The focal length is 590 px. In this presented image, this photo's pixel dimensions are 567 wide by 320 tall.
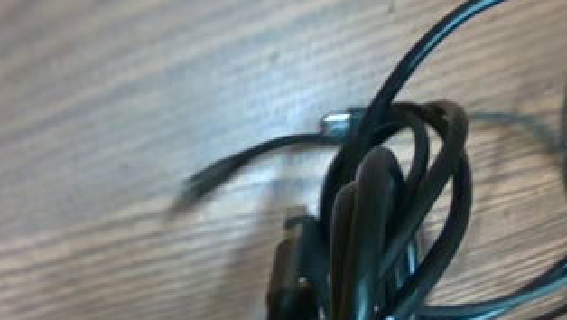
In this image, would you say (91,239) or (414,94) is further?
(414,94)

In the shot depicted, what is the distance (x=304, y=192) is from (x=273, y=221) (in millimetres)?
22

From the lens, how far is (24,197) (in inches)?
11.66

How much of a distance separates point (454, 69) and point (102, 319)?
22.9 centimetres

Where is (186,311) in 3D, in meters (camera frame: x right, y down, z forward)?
(-0.046, 0.074, 0.297)

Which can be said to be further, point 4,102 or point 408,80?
point 408,80

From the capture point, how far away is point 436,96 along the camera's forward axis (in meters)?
0.33

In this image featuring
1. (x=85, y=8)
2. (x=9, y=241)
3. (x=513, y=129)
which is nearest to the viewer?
(x=9, y=241)

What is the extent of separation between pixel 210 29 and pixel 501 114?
173mm

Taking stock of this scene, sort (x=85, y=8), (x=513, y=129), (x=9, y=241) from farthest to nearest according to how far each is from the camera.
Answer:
1. (x=513, y=129)
2. (x=85, y=8)
3. (x=9, y=241)

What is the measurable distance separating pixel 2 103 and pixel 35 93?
0.050 ft

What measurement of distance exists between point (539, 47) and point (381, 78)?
10.6cm

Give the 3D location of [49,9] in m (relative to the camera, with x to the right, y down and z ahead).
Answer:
(-0.116, -0.076, 0.311)

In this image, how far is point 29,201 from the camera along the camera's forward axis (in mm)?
296

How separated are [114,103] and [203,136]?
0.05 meters

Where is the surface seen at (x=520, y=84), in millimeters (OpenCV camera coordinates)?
(144, -46, 340)

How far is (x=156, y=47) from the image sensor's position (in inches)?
12.41

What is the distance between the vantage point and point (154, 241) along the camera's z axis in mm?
301

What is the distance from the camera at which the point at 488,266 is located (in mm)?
320

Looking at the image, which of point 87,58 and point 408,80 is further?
point 408,80

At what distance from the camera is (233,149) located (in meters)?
0.31

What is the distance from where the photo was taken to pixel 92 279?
0.966ft

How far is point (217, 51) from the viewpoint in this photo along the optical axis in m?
0.32
